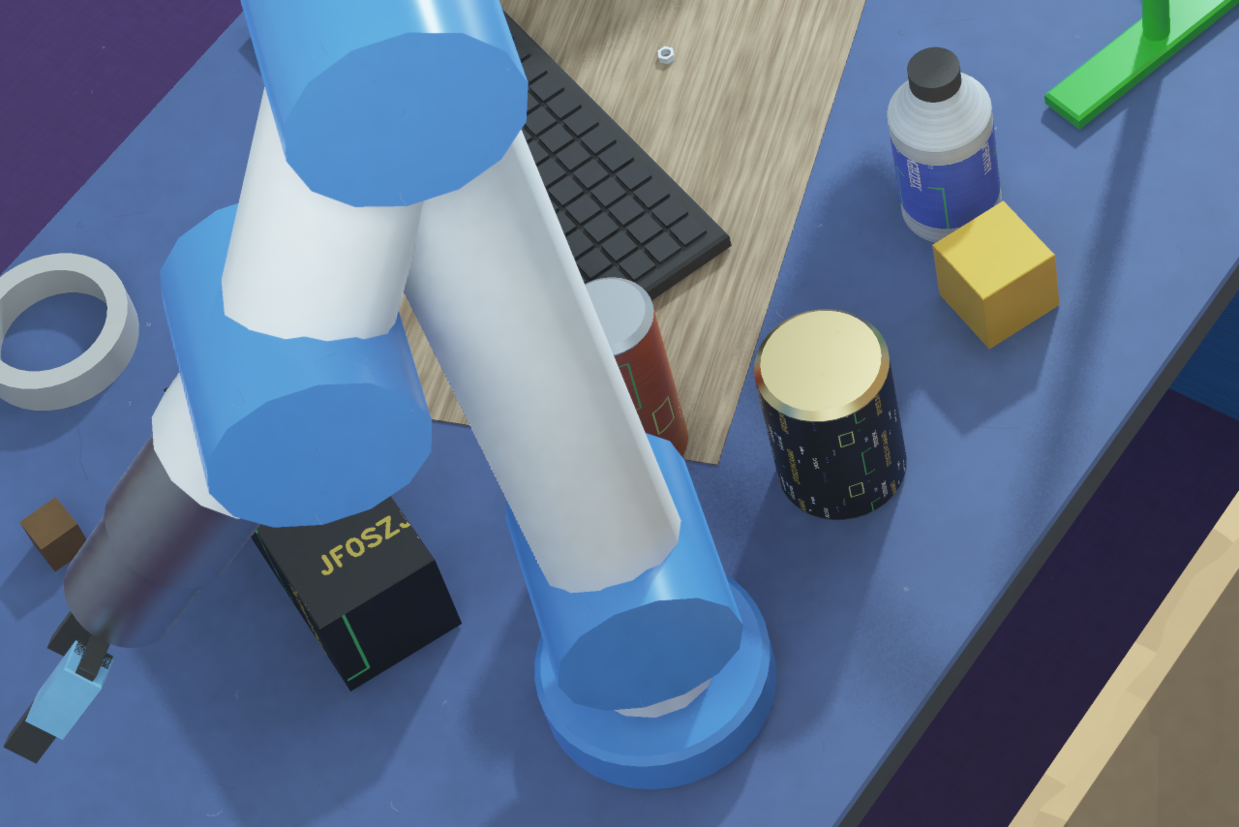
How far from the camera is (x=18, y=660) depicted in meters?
1.795

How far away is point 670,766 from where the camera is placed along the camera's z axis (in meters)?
1.653

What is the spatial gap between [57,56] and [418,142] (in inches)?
79.55

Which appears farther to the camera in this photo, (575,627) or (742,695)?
(742,695)

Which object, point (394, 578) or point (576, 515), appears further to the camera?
point (394, 578)

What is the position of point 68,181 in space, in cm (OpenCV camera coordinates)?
(-54.6, -23.0, 307.1)

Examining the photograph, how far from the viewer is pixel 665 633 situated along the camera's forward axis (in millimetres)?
1567

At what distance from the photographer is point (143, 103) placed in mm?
3111

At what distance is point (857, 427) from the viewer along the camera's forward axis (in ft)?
5.500

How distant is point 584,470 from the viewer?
1.462 m

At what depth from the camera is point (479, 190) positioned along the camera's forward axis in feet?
4.223

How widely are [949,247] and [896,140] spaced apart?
6.9 cm

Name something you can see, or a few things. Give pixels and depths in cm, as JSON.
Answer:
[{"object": "bottle", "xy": [943, 145], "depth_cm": 177.2}, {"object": "block", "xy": [54, 534], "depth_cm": 180.8}]

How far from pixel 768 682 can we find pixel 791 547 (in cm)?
10.3

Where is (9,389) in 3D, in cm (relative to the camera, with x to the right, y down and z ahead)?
(-37.1, -1.4, 188.1)

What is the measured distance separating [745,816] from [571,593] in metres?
0.185

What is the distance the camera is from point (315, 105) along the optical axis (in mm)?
1192

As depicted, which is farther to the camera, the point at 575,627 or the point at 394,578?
the point at 394,578
